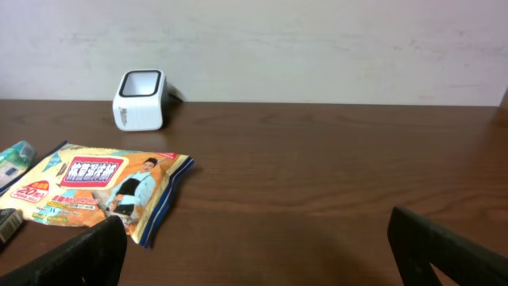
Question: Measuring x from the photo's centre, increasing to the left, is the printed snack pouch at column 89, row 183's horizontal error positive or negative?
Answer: positive

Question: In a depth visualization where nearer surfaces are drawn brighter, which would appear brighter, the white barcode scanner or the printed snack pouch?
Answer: the printed snack pouch

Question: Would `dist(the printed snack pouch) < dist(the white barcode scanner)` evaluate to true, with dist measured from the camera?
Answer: yes

